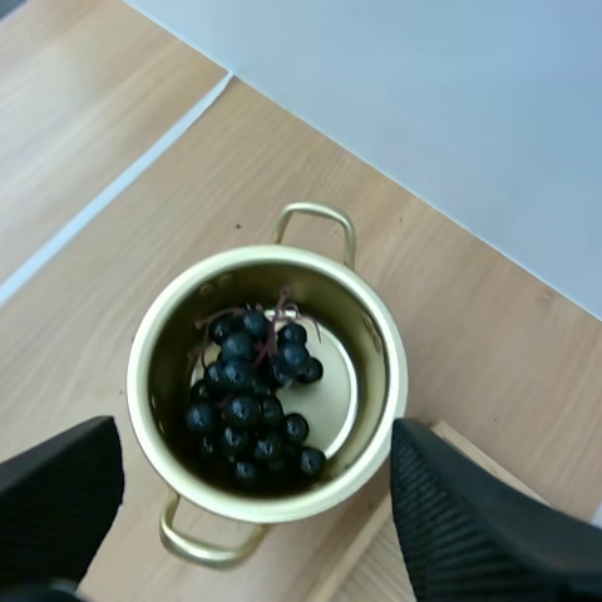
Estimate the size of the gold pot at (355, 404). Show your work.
True size ≈ 16.6 cm
Edges: (145, 454), (387, 311)
Size in the image = √((387 - 145)² + (454 - 311)²) = 281 px
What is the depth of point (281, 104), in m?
0.444
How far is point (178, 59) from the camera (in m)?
0.465
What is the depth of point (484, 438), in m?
0.350
